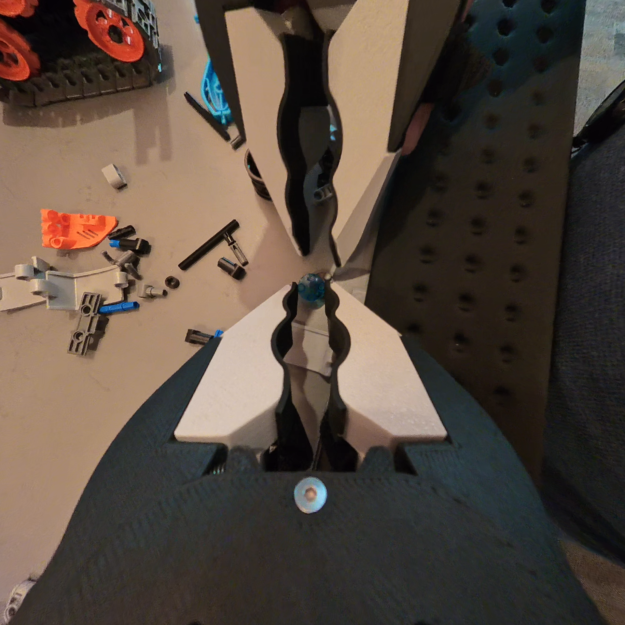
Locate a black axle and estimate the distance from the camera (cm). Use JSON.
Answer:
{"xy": [208, 249], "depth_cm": 16.8}

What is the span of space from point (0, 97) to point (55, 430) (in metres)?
0.231

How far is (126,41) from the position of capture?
6.91 inches

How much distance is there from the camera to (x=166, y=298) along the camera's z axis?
167 mm

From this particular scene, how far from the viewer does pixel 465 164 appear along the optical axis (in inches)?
5.86

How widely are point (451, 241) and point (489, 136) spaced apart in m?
0.068

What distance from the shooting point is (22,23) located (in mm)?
172

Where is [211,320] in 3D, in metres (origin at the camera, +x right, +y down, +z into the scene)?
(-0.063, 0.005, 0.164)

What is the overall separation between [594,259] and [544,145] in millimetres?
78

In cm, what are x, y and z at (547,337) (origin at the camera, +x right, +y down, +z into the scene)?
(12.0, 1.3, 13.3)

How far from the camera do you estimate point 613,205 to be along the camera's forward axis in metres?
0.113

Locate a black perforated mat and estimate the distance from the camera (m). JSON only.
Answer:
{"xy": [473, 236], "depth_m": 0.143}

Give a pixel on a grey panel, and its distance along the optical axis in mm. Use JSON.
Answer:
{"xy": [57, 287], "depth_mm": 159}

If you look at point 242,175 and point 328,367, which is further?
point 242,175

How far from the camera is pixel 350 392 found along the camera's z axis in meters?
0.074

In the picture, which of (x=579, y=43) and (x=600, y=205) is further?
(x=579, y=43)

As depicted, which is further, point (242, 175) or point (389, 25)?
point (242, 175)

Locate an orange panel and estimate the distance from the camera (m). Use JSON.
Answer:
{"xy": [76, 228], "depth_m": 0.175}

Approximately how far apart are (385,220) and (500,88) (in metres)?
0.104

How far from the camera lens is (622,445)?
0.106 metres

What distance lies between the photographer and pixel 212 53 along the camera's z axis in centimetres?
10.6
